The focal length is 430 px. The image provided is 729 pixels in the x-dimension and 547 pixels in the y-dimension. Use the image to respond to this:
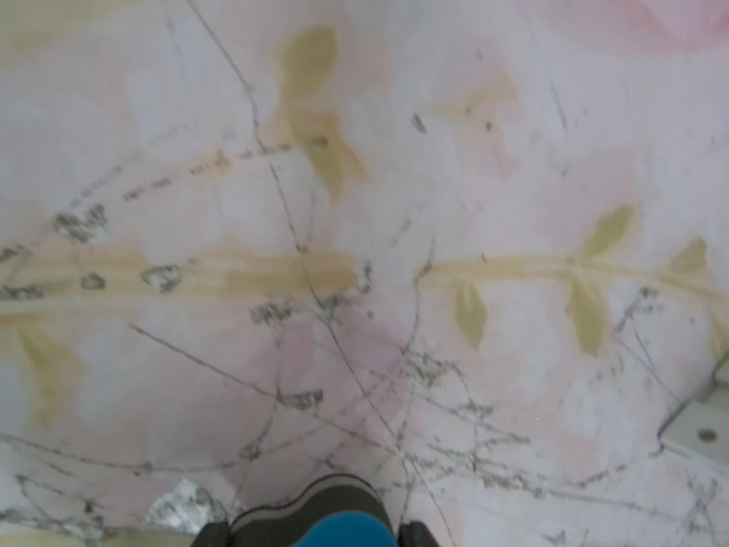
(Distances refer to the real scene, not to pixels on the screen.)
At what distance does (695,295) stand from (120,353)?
0.205 meters

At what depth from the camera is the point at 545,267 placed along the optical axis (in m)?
0.149

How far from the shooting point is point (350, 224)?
11.7 cm

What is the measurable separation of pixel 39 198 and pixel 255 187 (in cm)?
4.7

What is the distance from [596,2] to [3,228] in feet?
0.560

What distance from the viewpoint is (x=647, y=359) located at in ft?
0.578

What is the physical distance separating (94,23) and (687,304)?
0.696 ft

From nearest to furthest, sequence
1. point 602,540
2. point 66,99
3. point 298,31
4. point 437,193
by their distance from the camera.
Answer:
point 66,99, point 298,31, point 437,193, point 602,540

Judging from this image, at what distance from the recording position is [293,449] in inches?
4.58

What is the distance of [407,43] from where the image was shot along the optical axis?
11.9cm

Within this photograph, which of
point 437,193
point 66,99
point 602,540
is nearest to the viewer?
point 66,99

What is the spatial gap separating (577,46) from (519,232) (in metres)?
0.055

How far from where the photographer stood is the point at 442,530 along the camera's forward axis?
0.469 feet

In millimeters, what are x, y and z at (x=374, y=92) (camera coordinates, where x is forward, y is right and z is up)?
(116, 2, 44)

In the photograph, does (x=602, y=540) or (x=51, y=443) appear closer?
(x=51, y=443)

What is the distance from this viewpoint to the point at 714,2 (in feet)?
0.549

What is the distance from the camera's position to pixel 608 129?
0.504 ft

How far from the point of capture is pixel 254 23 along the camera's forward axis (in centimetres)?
10.1

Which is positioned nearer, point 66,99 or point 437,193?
point 66,99

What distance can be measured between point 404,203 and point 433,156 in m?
0.015

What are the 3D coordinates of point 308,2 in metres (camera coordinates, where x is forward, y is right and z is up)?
(0.106, -0.014, 0.060)

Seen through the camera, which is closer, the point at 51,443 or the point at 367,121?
the point at 51,443

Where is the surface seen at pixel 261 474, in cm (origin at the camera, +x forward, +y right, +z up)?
(11.3, -2.9, -5.2)
